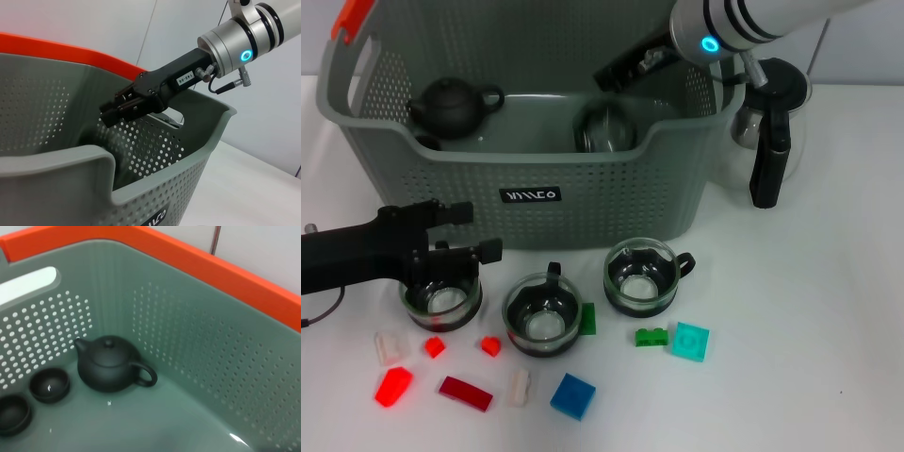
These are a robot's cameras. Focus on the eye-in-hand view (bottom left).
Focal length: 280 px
<question>What distance separates the black teapot seen at (112, 365) from the camera in inches? Number only.</question>
<answer>13.6</answer>
<question>Point (41, 237) vs point (134, 337): is the first one nearer the camera?</question>
<answer>yes</answer>
<question>Give me the range from the camera to point (110, 445). In inches, please. Number only.</question>
<answer>12.8</answer>
<question>In this picture, how far from the camera is point (214, 282) in inches? Number only.</question>
<answer>10.0</answer>
